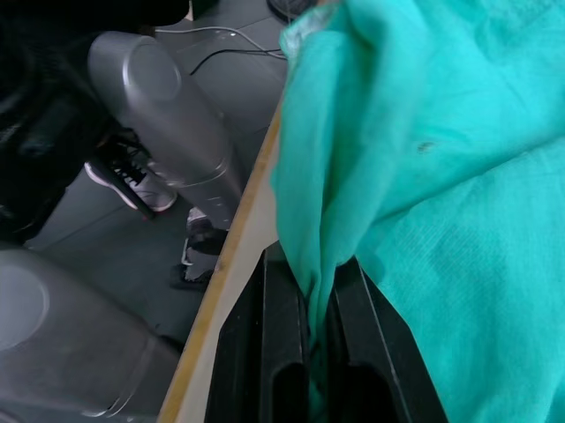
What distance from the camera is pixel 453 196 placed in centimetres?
10.1

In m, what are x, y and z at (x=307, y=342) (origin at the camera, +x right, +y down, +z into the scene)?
(0.005, 0.024, 0.061)

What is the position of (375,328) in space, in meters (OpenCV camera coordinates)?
(0.017, 0.022, 0.064)

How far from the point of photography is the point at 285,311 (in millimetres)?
65

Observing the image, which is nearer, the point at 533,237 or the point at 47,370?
the point at 533,237

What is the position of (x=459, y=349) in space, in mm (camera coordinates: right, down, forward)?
(45, 36, 86)

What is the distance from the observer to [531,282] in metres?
0.088

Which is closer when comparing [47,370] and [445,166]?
[445,166]

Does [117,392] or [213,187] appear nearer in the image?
[117,392]

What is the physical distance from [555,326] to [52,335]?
0.929ft

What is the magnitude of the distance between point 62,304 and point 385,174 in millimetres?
266

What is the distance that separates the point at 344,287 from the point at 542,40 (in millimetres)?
132

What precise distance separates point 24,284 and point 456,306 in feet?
0.867

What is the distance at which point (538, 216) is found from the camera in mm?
96

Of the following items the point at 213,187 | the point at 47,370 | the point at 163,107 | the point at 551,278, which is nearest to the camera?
the point at 551,278

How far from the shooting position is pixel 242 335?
6.3cm

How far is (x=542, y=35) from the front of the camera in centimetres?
12.9

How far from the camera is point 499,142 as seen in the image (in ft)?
0.368

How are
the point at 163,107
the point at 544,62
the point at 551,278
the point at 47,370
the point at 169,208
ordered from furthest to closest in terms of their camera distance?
the point at 169,208, the point at 163,107, the point at 47,370, the point at 544,62, the point at 551,278

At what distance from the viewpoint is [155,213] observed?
110.0cm

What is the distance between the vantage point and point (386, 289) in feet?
0.295

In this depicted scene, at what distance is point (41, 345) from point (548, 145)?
0.302 metres

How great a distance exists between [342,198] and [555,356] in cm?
6.4
